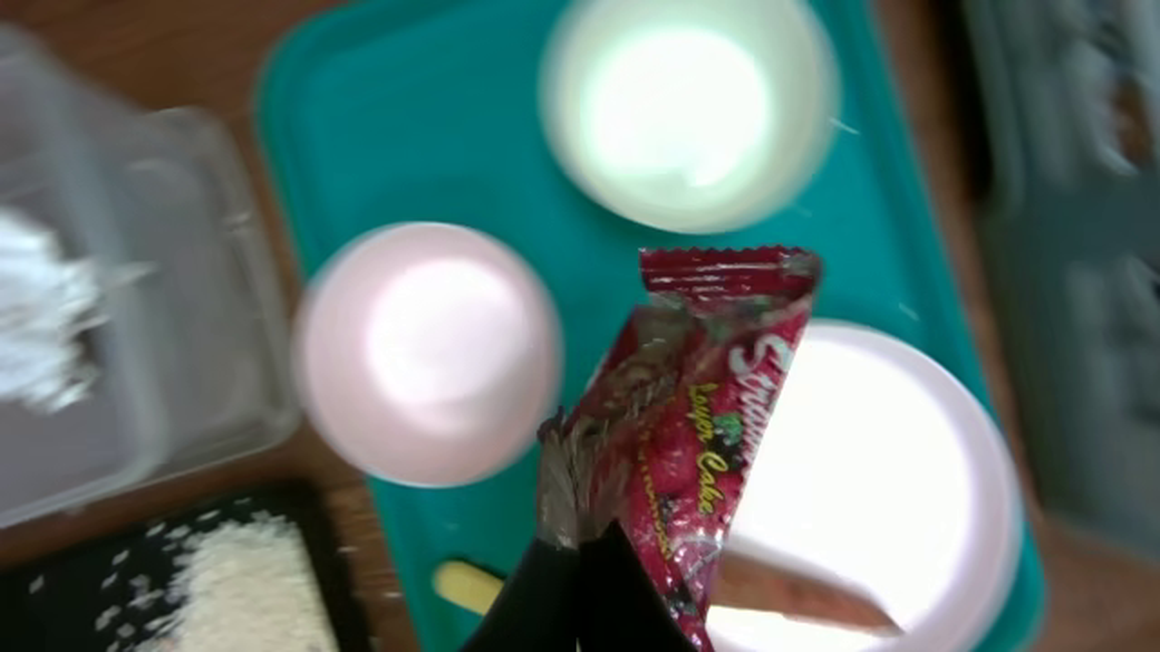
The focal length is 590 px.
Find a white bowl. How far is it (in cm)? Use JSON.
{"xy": [428, 325], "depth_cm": 30.7}
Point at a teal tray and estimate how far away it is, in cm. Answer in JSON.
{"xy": [401, 125], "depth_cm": 31.1}
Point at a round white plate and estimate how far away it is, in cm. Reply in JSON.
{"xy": [879, 500], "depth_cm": 29.2}
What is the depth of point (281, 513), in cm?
32.2
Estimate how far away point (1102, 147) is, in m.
0.216
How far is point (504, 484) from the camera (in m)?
0.311
